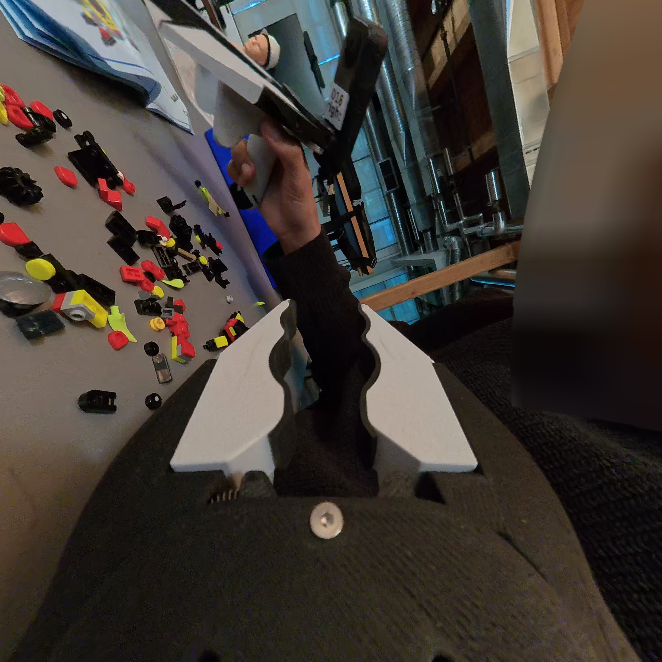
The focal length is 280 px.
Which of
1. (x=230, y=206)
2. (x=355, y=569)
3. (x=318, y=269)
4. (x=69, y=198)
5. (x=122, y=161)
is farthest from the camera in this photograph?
(x=230, y=206)

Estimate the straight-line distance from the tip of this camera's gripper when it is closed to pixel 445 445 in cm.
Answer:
9.9

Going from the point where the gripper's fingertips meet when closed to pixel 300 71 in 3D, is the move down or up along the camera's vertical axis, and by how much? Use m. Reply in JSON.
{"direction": "up", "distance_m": 4.636}

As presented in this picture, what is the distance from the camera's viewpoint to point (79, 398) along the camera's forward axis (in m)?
0.106

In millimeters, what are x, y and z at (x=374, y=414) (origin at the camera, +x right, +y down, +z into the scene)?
(12, 23, 75)

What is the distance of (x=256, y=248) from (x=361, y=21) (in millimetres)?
326

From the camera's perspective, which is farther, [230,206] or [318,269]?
[230,206]

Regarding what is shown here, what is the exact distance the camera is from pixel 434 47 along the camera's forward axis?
3.924 metres

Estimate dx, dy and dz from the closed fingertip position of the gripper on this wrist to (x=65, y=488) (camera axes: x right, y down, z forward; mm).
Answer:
(-89, 67, -59)

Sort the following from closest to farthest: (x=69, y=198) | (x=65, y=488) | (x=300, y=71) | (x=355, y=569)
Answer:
(x=355, y=569), (x=65, y=488), (x=69, y=198), (x=300, y=71)

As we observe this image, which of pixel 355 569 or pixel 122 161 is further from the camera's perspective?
pixel 122 161

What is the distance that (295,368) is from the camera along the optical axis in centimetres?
45.6

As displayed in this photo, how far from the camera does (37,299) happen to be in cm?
9.8

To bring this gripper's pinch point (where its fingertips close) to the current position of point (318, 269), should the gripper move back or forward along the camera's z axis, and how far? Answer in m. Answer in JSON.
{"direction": "forward", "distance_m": 0.216}

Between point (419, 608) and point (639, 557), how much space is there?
0.613 ft

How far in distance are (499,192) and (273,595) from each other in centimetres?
341.5

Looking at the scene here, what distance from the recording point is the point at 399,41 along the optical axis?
12.698ft

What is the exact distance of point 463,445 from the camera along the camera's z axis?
0.221 ft

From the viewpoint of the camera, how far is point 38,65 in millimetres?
150

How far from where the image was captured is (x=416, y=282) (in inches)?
115.80

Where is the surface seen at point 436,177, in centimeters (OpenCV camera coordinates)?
(160.2, -232.8, 420.9)

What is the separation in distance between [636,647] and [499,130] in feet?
10.521

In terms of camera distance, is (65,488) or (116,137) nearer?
(65,488)

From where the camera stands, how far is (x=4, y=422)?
0.276ft

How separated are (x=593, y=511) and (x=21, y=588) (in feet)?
0.822

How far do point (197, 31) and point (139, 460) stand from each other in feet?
0.835

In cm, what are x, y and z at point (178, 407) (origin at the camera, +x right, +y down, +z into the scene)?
(-4.2, 2.1, 7.7)
